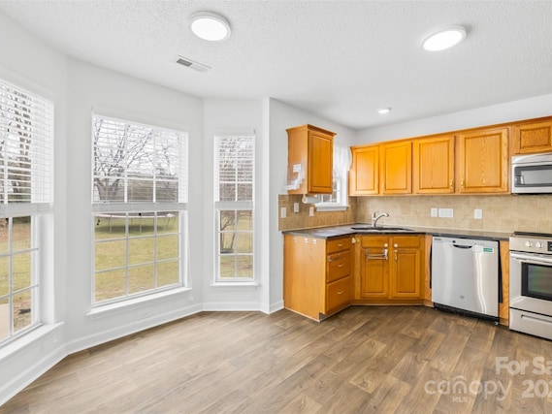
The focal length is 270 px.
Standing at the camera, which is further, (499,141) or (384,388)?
(499,141)

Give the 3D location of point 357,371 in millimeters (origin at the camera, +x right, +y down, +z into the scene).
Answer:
(646, 1300, 2071)

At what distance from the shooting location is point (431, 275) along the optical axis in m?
3.28

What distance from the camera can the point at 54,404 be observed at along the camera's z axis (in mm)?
1788

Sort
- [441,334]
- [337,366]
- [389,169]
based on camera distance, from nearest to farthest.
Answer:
[337,366] → [441,334] → [389,169]

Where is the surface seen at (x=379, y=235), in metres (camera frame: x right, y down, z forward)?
(1.36, 0.37, 3.41)

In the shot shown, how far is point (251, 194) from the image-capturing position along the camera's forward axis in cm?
336

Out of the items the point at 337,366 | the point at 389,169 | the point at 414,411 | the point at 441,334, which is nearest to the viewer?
the point at 414,411

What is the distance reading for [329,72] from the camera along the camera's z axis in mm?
2554

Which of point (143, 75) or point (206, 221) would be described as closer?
point (143, 75)

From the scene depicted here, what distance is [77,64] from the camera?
95.7 inches

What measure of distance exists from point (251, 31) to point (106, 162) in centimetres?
183

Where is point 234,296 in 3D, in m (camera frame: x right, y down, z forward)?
(-0.51, 1.10, 3.30)

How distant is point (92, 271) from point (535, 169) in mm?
4614

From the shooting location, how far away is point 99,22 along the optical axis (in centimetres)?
191

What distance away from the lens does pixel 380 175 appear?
402 cm

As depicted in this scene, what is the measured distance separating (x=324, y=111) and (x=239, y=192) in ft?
5.45

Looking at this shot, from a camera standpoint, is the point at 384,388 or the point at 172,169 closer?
the point at 384,388

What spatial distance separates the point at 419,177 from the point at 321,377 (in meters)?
2.88

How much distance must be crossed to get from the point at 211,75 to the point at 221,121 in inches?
27.1

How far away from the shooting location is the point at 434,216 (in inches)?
151

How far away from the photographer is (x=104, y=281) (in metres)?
2.68

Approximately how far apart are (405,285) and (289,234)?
5.43 ft
